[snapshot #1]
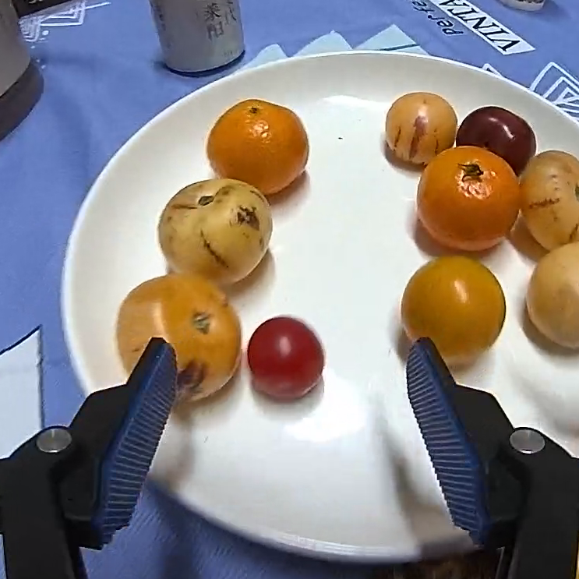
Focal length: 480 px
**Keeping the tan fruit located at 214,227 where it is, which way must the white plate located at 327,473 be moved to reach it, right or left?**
left

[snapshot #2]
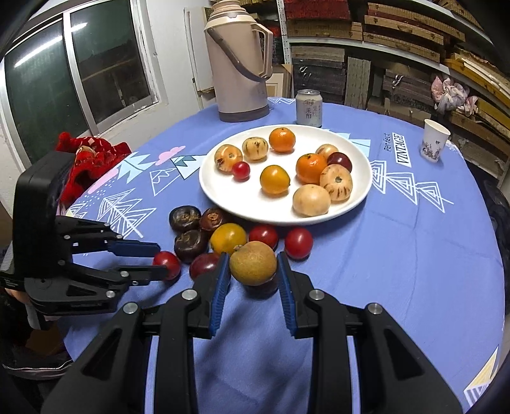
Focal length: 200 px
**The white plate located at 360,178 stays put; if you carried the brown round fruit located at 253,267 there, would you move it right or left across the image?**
right

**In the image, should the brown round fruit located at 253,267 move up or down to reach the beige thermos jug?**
up

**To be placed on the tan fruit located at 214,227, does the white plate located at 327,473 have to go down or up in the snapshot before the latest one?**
up

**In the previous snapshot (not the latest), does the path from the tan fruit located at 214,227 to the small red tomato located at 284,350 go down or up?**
down

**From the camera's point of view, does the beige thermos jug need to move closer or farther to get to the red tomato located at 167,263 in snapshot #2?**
closer

